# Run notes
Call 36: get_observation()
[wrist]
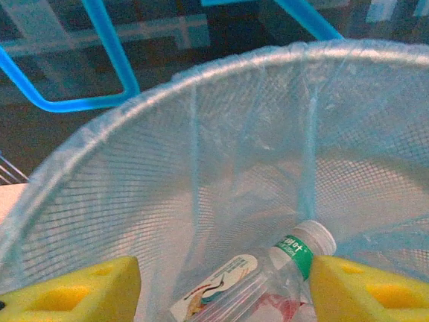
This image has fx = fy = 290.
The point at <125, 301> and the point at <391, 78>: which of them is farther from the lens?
The point at <391, 78>
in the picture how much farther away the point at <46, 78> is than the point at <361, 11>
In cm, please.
5.4 centimeters
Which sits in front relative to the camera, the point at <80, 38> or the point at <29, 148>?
The point at <80, 38>
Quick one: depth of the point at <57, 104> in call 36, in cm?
34.9 centimeters
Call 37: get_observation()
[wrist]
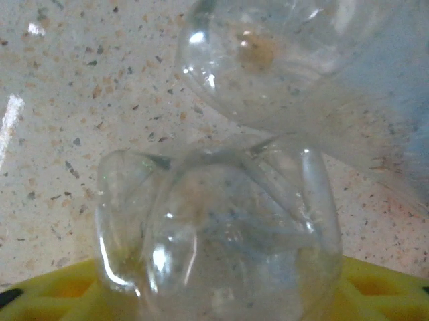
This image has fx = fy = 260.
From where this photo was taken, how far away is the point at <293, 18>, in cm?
10.6 centimeters
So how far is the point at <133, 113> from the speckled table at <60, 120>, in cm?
2.5 centimeters
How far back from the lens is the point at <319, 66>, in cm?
11.1 centimeters
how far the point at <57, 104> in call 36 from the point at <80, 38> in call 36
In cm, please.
10.4 centimeters
